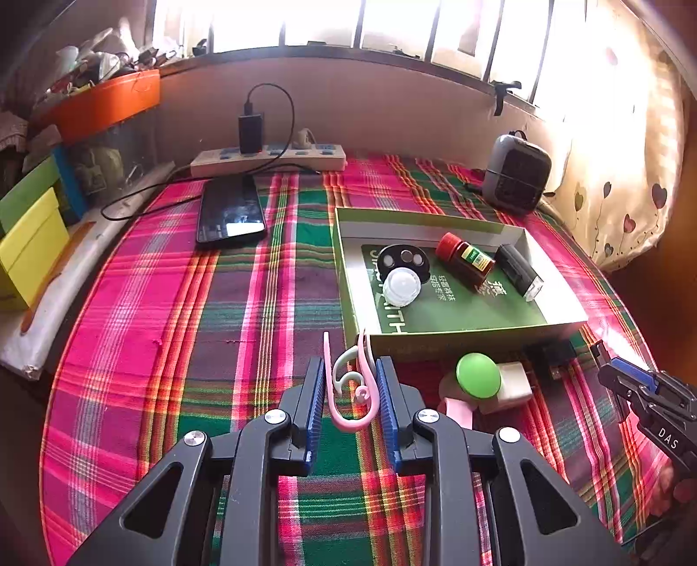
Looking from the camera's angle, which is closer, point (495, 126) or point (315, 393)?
point (315, 393)

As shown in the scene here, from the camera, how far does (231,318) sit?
19.2 cm

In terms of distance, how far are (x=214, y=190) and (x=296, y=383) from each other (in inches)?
11.04

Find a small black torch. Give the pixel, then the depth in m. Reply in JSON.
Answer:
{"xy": [520, 271], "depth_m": 0.239}

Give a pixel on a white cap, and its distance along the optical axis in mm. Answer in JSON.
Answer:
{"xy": [402, 285], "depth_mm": 200}

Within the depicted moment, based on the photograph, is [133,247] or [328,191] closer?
[133,247]

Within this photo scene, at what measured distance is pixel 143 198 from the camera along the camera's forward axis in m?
0.32

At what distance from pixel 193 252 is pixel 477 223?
0.30m

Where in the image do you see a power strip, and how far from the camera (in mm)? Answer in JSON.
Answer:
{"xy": [268, 157], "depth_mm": 363}

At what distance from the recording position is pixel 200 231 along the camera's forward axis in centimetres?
24.2

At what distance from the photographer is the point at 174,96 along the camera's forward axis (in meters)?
0.33

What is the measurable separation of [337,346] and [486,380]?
103 mm

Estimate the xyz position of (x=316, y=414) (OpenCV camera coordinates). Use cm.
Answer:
(-1.1, 4.0, 8.5)

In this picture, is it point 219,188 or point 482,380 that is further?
point 219,188

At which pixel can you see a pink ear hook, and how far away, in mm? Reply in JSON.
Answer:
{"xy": [353, 424], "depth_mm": 110}

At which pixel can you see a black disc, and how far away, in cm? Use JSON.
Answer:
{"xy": [402, 258], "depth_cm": 21.9}

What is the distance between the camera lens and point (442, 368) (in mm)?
181

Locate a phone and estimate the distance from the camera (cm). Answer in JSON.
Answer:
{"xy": [230, 213], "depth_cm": 26.7}

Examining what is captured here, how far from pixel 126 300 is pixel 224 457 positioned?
0.700ft

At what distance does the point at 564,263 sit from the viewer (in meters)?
0.32

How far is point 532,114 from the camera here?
41.2 cm

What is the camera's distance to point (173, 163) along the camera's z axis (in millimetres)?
417

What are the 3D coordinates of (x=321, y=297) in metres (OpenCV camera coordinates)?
(-0.021, 0.001, 0.215)
